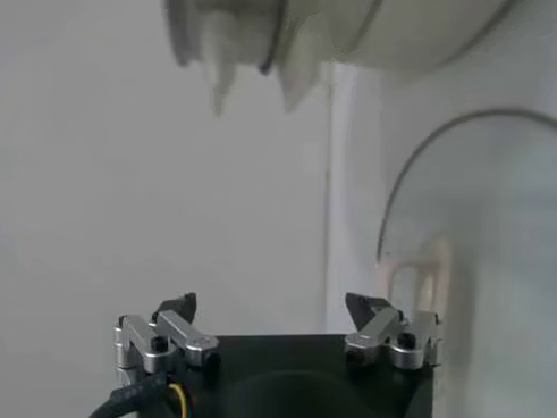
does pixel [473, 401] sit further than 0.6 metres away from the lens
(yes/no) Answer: No
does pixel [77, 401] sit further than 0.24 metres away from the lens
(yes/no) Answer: Yes
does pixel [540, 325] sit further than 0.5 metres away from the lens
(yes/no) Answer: No
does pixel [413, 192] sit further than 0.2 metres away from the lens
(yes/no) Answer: Yes
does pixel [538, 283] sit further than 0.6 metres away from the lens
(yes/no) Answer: No
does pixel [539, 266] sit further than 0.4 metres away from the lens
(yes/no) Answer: No
